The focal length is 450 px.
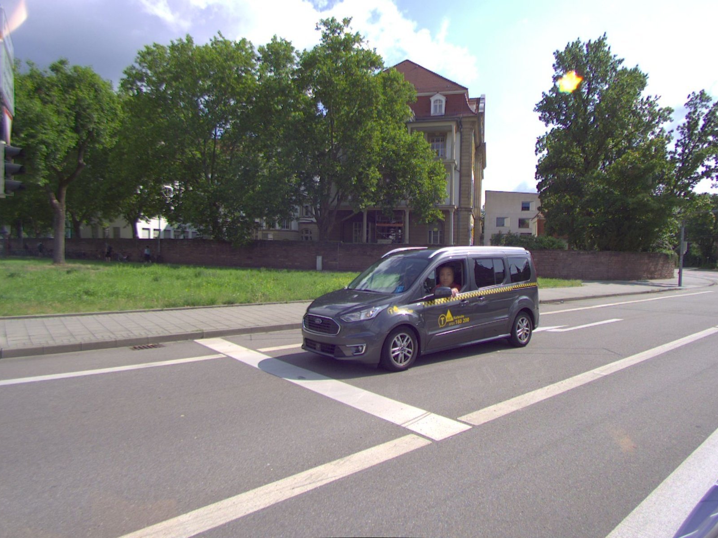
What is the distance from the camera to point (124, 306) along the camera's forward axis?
10.8 m

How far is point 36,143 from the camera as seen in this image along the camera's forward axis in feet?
66.9

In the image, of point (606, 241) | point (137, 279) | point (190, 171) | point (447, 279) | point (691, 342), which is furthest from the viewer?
point (190, 171)

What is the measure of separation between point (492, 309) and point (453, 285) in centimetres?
75

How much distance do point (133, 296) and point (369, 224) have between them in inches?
1383

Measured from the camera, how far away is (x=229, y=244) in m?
39.8

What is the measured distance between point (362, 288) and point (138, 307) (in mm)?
6645

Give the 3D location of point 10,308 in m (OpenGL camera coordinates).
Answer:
(-7.50, -0.82, -9.83)

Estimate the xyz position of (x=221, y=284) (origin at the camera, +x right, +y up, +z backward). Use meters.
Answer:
(-4.67, -0.50, -15.30)

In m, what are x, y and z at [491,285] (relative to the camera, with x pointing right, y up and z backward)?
(2.29, -0.27, -7.64)

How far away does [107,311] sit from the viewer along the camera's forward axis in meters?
10.3

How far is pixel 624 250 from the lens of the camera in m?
35.9

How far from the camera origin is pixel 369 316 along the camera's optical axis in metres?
6.05

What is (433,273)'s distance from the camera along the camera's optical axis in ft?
27.0

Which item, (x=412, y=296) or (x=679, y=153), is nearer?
(x=412, y=296)

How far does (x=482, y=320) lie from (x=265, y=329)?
4.67 metres

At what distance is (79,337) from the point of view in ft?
25.8

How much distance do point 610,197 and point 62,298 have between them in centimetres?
3900

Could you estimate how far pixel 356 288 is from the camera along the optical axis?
717cm

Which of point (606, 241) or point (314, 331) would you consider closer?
point (314, 331)

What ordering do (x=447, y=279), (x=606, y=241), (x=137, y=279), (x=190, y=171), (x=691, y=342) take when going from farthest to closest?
(x=190, y=171)
(x=606, y=241)
(x=137, y=279)
(x=691, y=342)
(x=447, y=279)

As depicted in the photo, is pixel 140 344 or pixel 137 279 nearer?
pixel 140 344

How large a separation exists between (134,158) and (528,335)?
123ft
